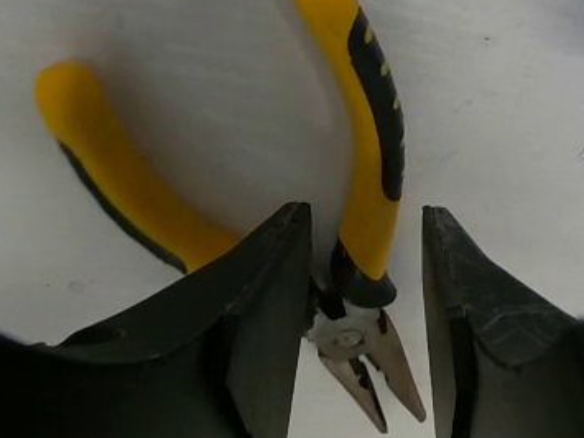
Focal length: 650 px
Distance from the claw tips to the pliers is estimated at 5 centimeters.
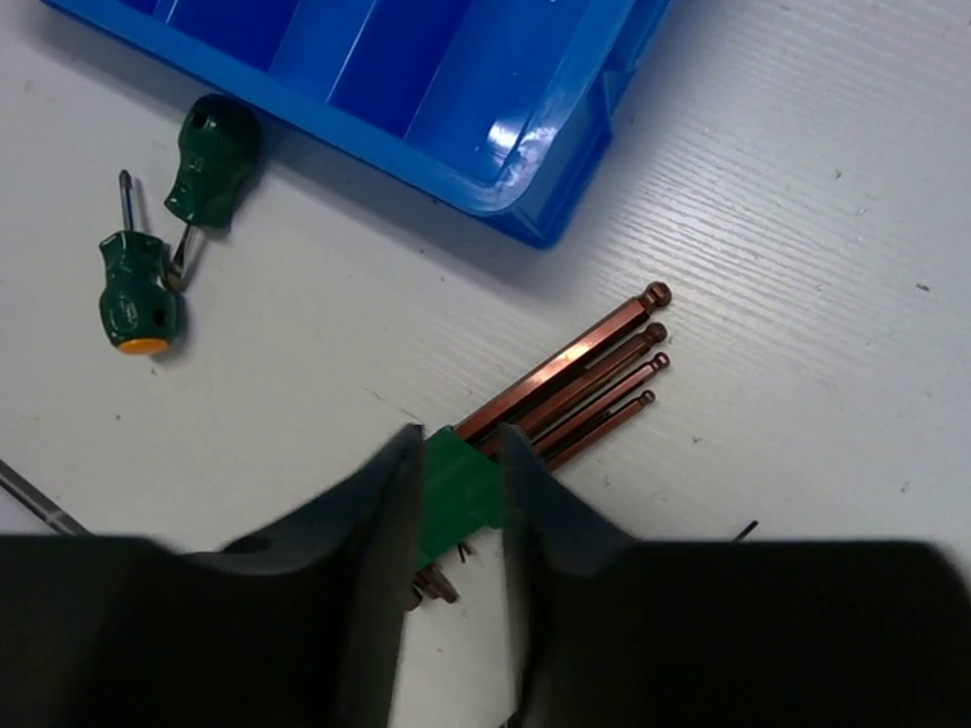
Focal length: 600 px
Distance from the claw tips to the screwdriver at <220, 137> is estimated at 21 centimeters.
